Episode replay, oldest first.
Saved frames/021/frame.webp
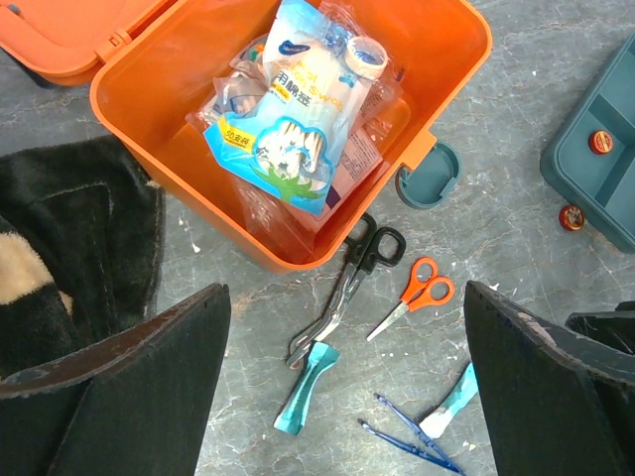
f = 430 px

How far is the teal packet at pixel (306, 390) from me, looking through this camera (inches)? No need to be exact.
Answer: About 14 inches.
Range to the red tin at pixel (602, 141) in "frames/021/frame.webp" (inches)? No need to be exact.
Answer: About 17 inches.
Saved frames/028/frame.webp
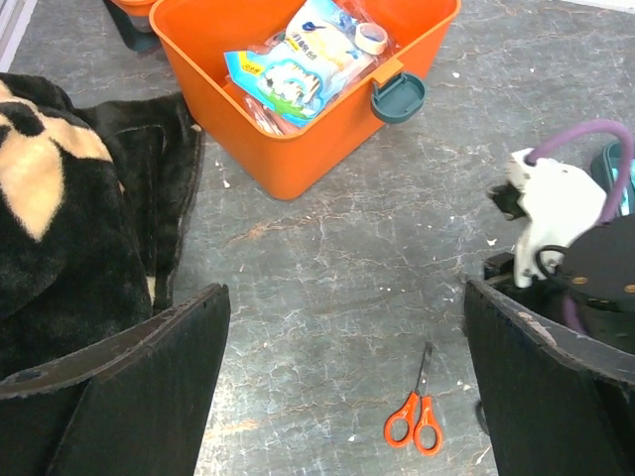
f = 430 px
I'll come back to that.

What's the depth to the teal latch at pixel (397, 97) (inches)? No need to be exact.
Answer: About 13 inches.
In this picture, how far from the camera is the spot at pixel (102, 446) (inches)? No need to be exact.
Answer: About 3 inches.
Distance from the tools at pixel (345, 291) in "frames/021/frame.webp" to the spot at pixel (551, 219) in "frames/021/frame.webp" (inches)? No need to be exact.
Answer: About 9 inches.
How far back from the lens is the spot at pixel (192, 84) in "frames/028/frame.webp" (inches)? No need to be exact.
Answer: About 14 inches.
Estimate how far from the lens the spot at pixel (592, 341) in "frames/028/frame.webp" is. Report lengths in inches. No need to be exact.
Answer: About 4 inches.
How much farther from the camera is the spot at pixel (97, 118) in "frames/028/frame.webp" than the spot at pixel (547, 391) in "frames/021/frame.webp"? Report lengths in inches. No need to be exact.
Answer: 13 inches.
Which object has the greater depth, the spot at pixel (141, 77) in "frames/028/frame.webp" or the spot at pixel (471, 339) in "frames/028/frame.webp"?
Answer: The spot at pixel (141, 77) in "frames/028/frame.webp".
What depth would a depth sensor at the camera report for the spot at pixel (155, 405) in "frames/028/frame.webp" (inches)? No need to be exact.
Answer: About 4 inches.
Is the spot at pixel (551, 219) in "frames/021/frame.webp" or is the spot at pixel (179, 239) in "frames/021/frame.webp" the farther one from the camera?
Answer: The spot at pixel (551, 219) in "frames/021/frame.webp".
